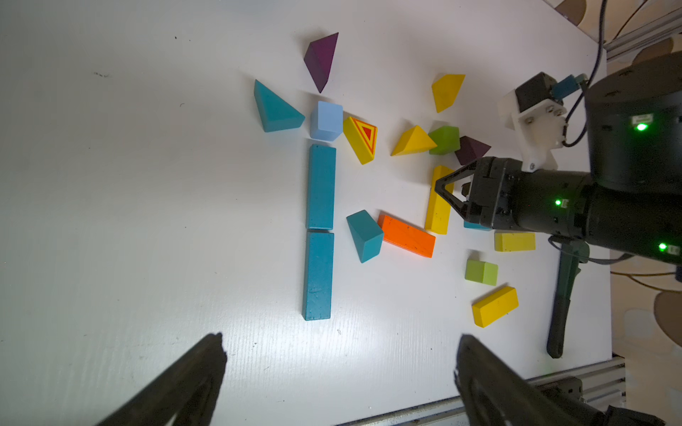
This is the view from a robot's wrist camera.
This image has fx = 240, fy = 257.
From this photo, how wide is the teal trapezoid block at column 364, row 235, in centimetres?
3.6 centimetres
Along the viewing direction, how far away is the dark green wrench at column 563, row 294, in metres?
0.452 metres
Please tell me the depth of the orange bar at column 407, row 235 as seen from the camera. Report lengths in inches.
12.4 inches
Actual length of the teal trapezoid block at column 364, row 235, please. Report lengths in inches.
2.2 inches
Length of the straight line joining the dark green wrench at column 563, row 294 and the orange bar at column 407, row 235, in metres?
0.383 metres
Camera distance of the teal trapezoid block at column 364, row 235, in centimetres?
28.0 centimetres
